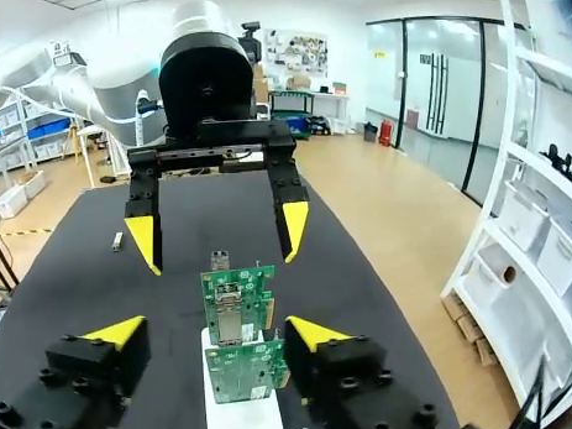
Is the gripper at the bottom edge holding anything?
No, its yellow-tipped fingers are open and holding nothing.

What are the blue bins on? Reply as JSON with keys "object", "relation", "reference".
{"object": "blue bins", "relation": "on", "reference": "white shelf"}

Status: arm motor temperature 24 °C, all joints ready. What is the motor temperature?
24 °C

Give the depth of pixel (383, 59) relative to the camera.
approximately 387 centimeters

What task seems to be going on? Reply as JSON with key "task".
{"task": "handling small metal modules and green circuit boards with robot grippers"}

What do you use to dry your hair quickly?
A hair dryer

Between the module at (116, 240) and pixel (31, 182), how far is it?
approximately 317 centimeters

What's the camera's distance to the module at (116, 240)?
approximately 44 centimeters

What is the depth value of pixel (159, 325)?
approximately 30 centimeters

